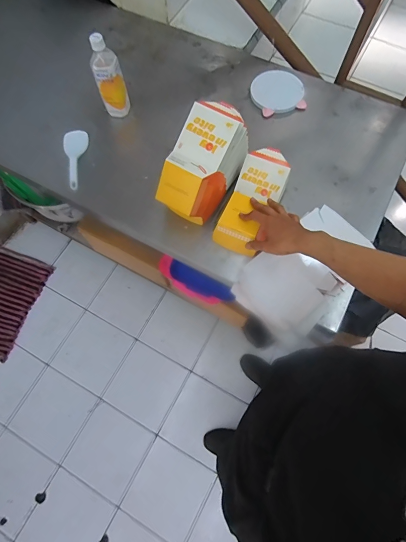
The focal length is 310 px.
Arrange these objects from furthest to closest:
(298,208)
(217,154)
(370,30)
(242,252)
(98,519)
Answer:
(370,30) > (98,519) > (298,208) > (242,252) > (217,154)

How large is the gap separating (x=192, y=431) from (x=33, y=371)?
762 mm

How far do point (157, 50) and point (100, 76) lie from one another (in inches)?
10.84

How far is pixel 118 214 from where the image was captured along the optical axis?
0.735 meters

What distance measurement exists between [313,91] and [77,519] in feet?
5.605

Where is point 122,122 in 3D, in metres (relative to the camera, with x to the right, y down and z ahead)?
(-0.225, -0.416, 0.871)

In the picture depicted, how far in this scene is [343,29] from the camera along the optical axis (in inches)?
49.13

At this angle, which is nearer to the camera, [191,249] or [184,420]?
[191,249]

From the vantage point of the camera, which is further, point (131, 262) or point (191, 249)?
point (131, 262)

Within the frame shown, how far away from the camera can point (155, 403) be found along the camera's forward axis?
4.491 ft

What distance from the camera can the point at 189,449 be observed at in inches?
50.46

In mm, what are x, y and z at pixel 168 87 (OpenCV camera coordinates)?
(-100, -523, 885)

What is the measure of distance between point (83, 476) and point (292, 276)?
1.213 metres

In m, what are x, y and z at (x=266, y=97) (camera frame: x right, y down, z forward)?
(0.177, -0.487, 0.869)

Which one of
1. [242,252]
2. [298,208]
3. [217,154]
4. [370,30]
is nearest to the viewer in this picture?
[217,154]

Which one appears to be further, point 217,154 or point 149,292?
point 149,292

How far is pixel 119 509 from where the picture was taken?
122.0cm

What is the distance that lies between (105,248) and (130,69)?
2.147 ft

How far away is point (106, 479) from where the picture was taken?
126.8cm

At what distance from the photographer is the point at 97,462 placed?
1.286 metres

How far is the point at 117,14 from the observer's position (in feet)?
3.302

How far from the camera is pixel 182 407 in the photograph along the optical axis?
135.5 cm

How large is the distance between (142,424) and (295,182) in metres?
1.154
